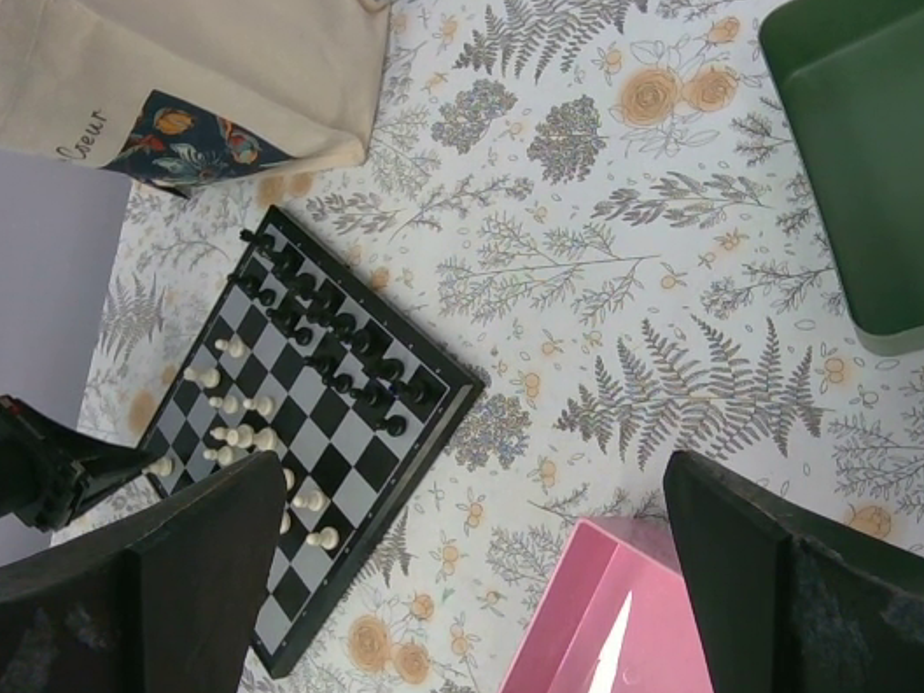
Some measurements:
the green tray seen at (900, 65) left/right of gripper: right
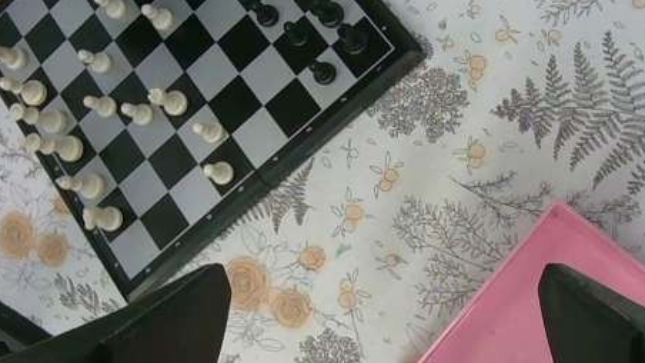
the small round-headed cream-white pawn seen at (220, 173) left/right of gripper: left
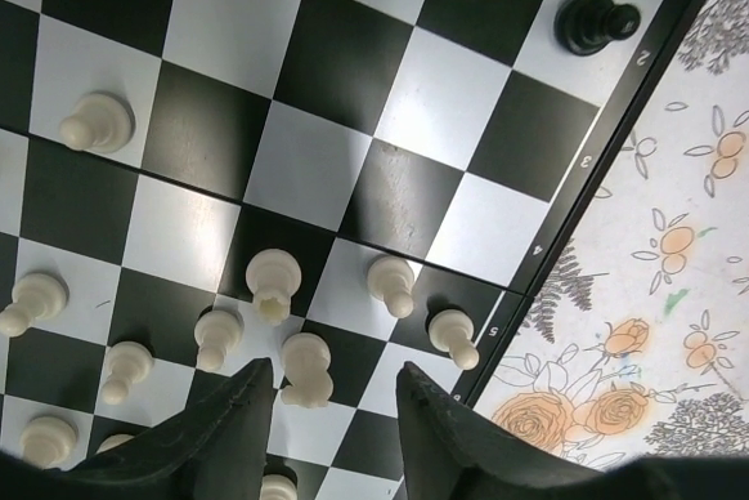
the white pawn seen at (41, 298) left/right of gripper: left
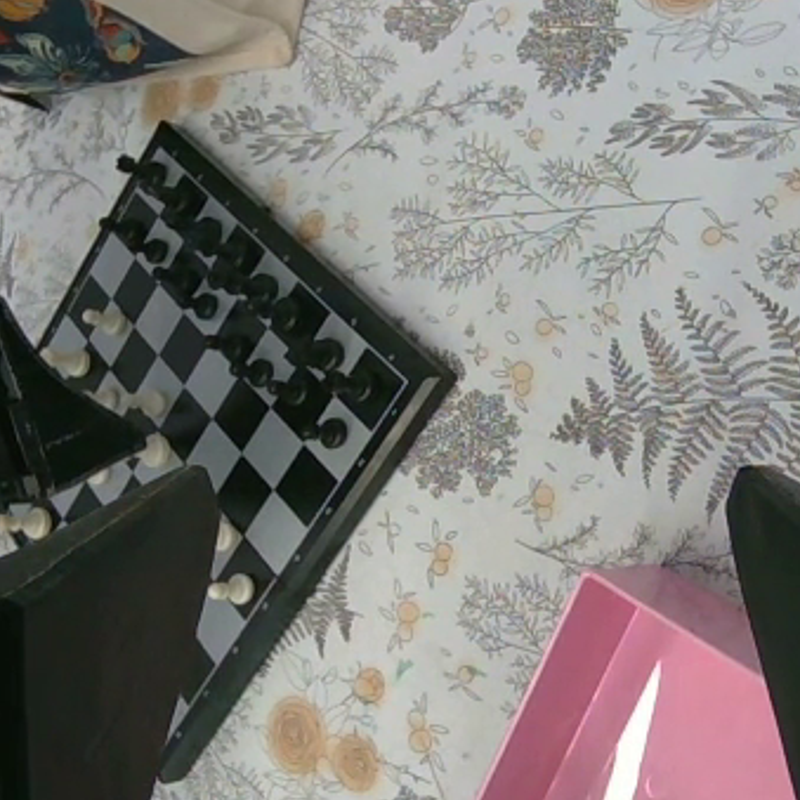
the tiny black chessmen seen at (208, 329) left/right of gripper: left
